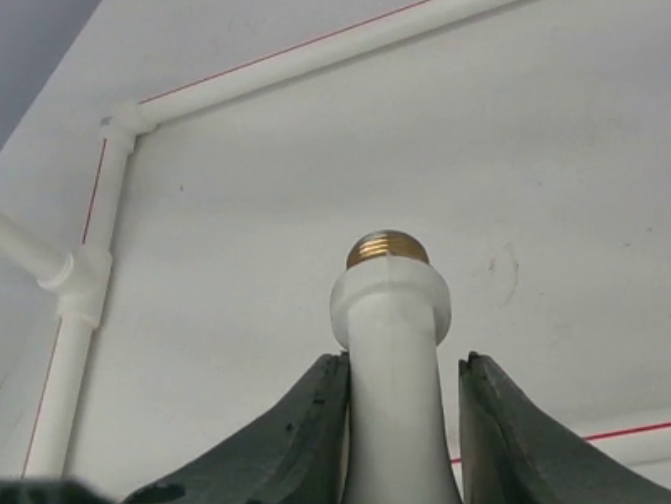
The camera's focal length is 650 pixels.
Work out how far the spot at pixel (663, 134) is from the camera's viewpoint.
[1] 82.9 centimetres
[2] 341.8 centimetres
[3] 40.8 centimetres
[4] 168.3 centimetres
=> [3] 40.8 centimetres
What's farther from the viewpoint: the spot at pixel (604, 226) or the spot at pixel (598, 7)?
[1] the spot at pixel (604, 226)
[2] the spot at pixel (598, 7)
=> [2] the spot at pixel (598, 7)
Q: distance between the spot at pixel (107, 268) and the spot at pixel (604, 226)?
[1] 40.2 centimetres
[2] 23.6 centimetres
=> [1] 40.2 centimetres
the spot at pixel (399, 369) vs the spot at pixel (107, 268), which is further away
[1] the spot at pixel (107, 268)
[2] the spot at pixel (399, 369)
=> [1] the spot at pixel (107, 268)
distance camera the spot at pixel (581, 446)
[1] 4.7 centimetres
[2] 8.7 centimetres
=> [2] 8.7 centimetres
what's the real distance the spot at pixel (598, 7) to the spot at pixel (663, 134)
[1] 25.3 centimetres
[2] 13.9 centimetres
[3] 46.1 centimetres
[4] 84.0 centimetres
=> [2] 13.9 centimetres
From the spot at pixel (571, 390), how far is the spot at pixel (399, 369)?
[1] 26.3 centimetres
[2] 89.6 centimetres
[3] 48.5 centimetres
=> [1] 26.3 centimetres
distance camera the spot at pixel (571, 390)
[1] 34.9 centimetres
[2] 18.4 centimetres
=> [1] 34.9 centimetres
